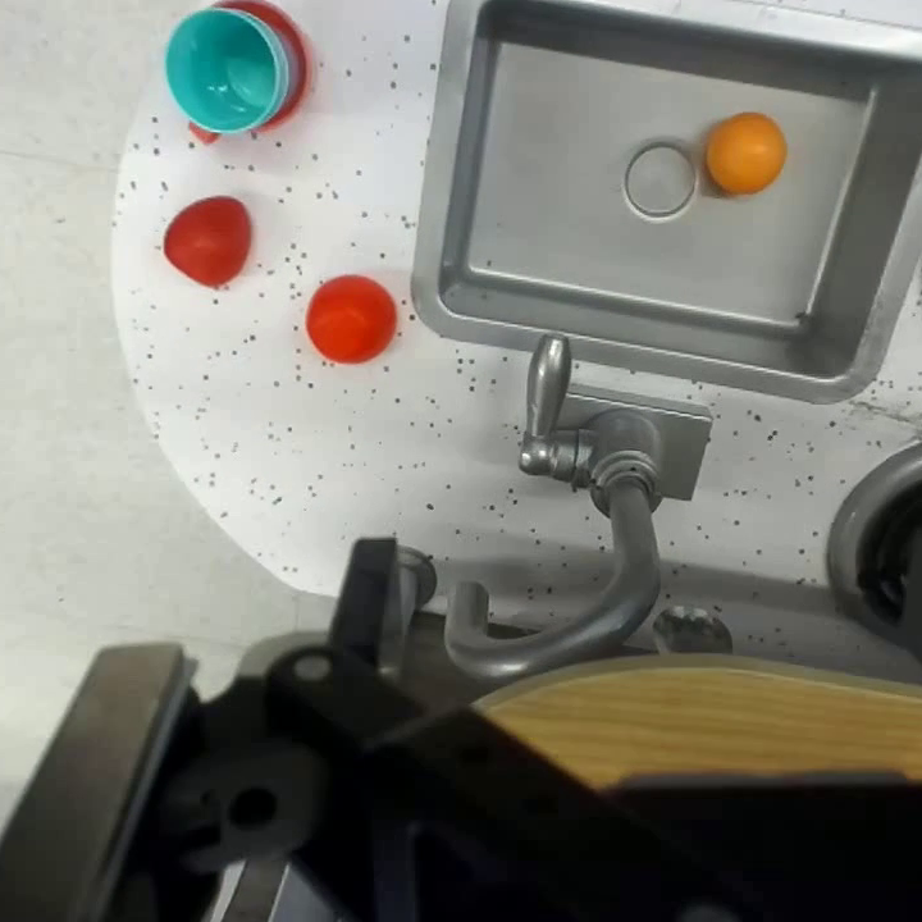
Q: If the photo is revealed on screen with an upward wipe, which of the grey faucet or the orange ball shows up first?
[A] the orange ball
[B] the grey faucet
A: [B]
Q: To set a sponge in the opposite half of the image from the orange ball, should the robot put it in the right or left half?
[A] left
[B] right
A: [A]
